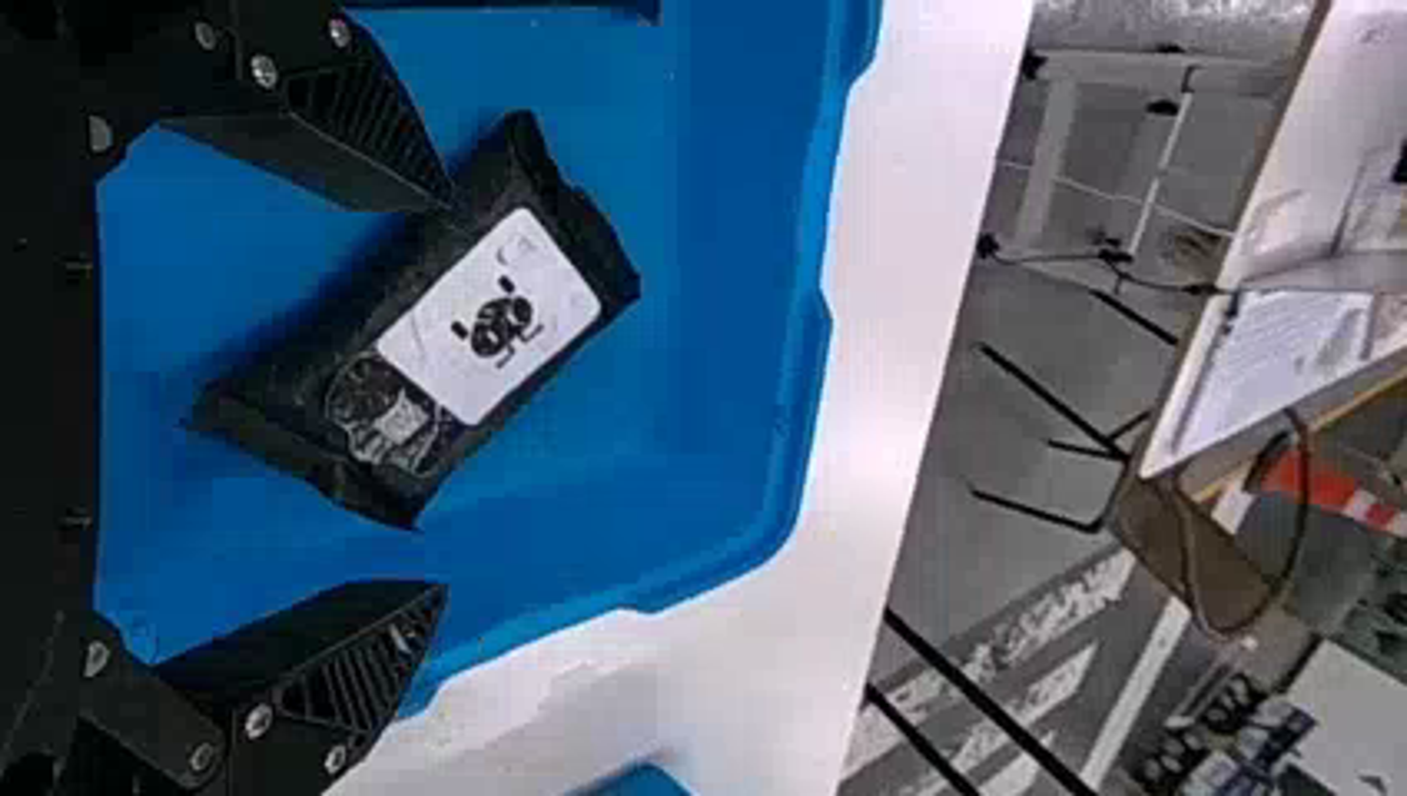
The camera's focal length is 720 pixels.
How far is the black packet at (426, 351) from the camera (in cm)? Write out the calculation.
Actual size ≈ 12.8 cm
Endpoints: (294, 472), (588, 204)
Size in pixels = √((588 - 294)² + (472 - 204)²) = 398 px
Distance from the camera = focal length × actual size / size in pixels = 720 × 12.8 / 398 = 23.2 cm
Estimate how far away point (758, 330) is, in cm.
28.6
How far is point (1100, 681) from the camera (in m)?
4.264
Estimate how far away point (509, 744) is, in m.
0.397
